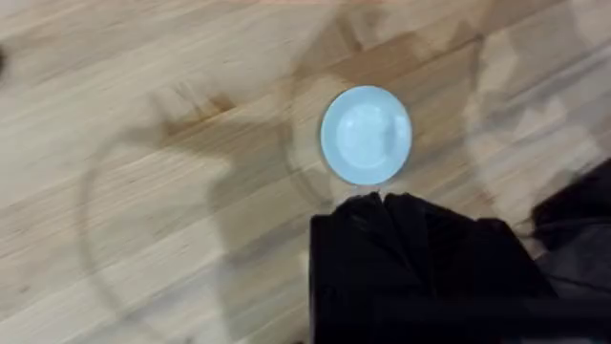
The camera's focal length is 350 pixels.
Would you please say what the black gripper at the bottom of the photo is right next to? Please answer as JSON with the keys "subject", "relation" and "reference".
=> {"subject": "black gripper", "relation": "next to", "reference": "plate"}
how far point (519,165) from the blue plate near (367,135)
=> 9.3 in
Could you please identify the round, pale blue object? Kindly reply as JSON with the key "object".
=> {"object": "plate"}
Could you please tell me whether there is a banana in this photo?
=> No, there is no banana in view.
